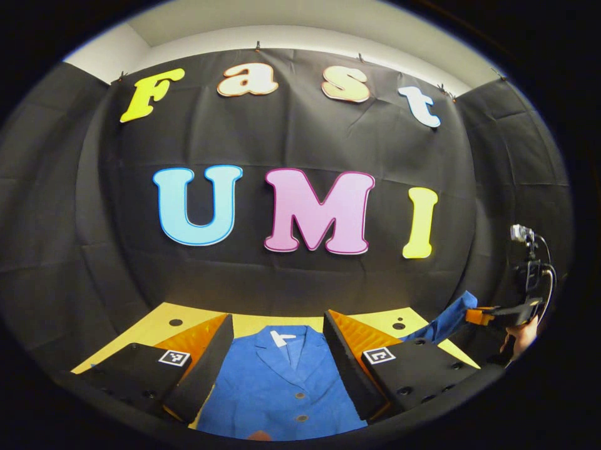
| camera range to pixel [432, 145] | 65.6 cm |
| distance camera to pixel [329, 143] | 63.9 cm |
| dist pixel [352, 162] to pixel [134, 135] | 91.5 cm |
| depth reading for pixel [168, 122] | 57.3 cm |
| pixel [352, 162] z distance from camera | 64.9 cm |
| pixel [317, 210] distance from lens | 66.0 cm |
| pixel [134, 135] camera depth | 55.8 cm |
